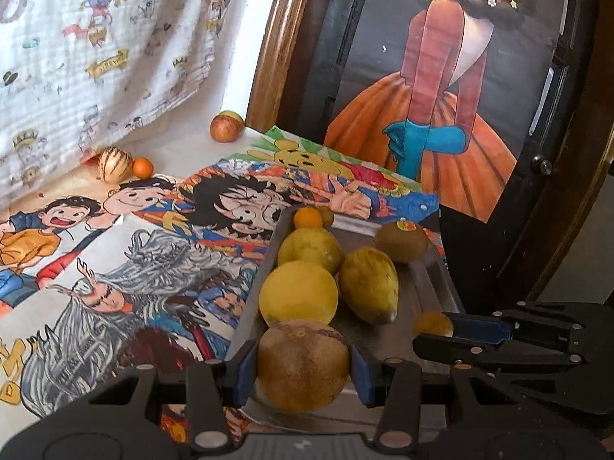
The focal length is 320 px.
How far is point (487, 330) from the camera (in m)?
0.187
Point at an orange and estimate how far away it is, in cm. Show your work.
Location: (306, 217)
Opposite edges: (294, 217), (322, 216)
Apparent span = sqrt((322 - 294)**2 + (217 - 216)**2) = 28 px
True span ~ 3.1 cm
Depth = focal length * true span / apparent span = 320 * 3.1 / 28 = 35.4 cm
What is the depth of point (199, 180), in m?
0.406
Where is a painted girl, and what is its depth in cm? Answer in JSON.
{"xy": [405, 124], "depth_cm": 79.9}
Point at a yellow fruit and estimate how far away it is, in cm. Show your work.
Location: (299, 288)
Opposite edges: (259, 294), (337, 291)
Apparent span = sqrt((337 - 259)**2 + (294 - 291)**2) = 78 px
True span ~ 5.5 cm
Depth = focal length * true span / apparent span = 320 * 5.5 / 78 = 22.6 cm
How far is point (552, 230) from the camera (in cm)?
69.6
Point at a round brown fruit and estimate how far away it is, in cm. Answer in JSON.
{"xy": [304, 357], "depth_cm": 13.1}
